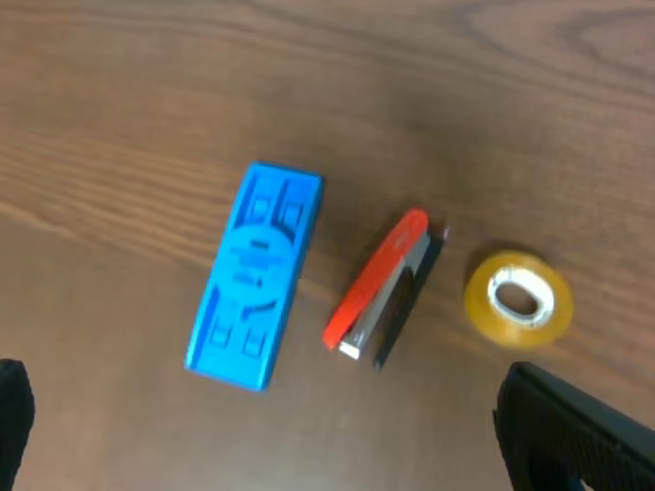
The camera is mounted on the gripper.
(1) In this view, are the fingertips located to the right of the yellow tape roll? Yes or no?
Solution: No.
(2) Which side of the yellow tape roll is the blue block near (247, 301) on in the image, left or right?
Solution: left
